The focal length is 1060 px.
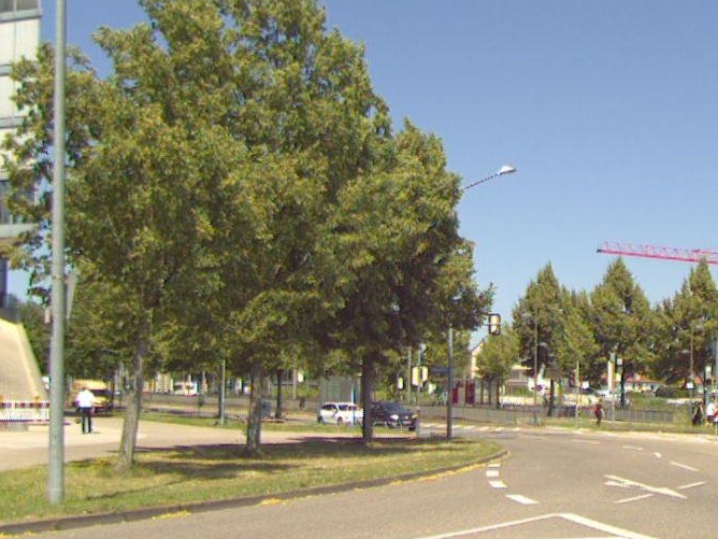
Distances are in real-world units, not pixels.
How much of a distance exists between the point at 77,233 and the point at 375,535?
12.7 metres

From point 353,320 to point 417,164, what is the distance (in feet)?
14.8

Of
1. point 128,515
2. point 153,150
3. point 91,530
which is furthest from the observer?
point 153,150

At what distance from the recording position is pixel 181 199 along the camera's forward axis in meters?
18.1

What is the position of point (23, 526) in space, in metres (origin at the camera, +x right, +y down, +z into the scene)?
(-3.72, 2.76, 11.92)

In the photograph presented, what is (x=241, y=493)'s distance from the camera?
1550 centimetres

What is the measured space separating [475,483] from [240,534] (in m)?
6.51

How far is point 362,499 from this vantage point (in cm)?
1416

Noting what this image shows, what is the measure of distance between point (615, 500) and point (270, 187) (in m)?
10.6

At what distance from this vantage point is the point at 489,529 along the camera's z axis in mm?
11048

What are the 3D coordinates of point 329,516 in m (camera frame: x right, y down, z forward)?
(-0.33, 2.78, 12.26)

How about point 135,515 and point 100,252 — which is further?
point 100,252

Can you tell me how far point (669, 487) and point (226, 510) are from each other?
672 centimetres

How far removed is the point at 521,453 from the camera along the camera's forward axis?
24547 millimetres

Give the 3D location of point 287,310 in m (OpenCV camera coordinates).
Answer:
(-1.89, 1.10, 29.21)

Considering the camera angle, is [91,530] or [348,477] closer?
[91,530]

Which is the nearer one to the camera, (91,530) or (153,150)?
(91,530)

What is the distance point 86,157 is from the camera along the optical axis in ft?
64.3

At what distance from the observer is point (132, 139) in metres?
18.5

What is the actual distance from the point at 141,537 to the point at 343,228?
14688mm

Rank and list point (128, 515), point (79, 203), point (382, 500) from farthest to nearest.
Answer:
point (79, 203), point (382, 500), point (128, 515)

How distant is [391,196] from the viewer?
29554 mm

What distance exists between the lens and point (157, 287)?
62.6 ft
